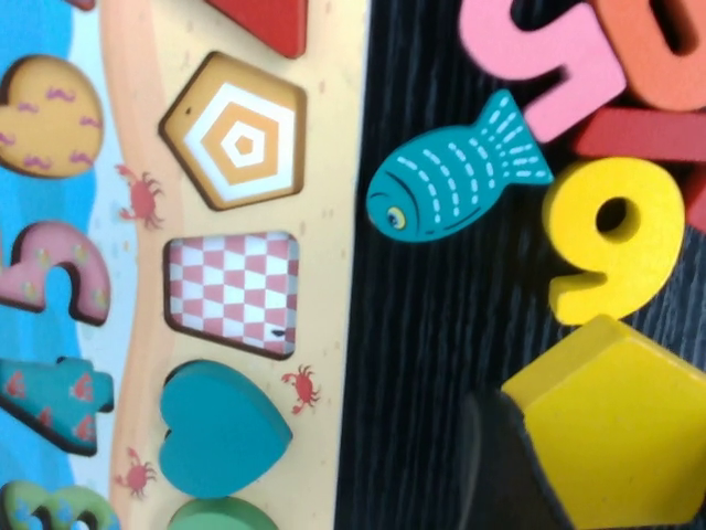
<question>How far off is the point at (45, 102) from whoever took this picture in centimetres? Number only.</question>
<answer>16.4</answer>
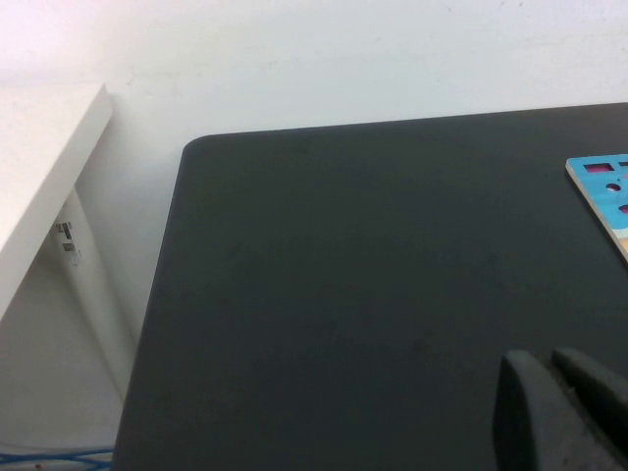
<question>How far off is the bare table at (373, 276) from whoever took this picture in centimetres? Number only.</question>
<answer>42.7</answer>
